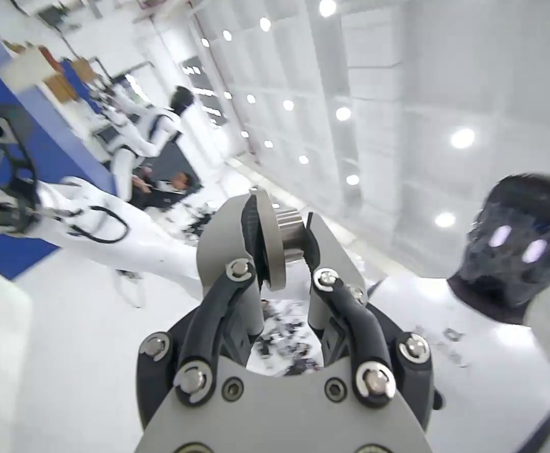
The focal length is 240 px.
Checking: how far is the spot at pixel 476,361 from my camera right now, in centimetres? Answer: 26.6 centimetres.
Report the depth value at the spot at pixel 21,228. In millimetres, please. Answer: 301 millimetres.
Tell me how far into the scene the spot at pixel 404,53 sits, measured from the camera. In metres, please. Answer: 3.847 metres.
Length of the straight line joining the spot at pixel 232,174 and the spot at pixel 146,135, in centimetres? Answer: 605.6 centimetres.
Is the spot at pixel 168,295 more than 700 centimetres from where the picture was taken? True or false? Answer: False.
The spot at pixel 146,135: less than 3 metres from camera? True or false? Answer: True.
